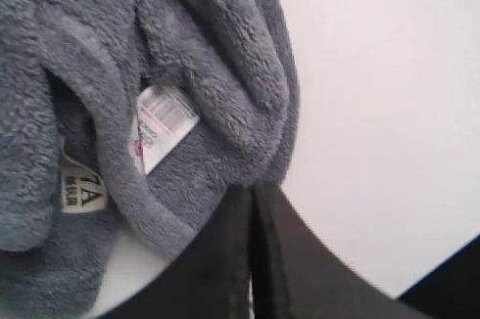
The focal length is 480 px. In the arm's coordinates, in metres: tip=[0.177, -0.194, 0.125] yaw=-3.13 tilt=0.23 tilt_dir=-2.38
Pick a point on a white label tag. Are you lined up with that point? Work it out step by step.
White label tag: at (160, 125)
Where the gripper would land: (209, 126)
Error right in the image ~ -0.024 m
Error up in the image ~ 0.000 m
Image right, in the arm's axes = (cos(yaw), sin(yaw)) = (cos(-3.13), sin(-3.13)) = (-1.000, -0.012)
Image up, in the arm's axes = (-sin(yaw), cos(yaw)) = (0.012, -1.000)
Move = error right * image right + error up * image up = -0.024 * (-1.000, -0.012) + 0.000 * (0.012, -1.000) = (0.024, 0.000) m
Goal = tip + move = (0.177, -0.194) + (0.024, 0.000) = (0.201, -0.194) m
Distance to move = sqrt(0.024**2 + 0.000**2) = 0.024 m
Lined up (within 0.02 m)? 0.024 >= 0.02, so no
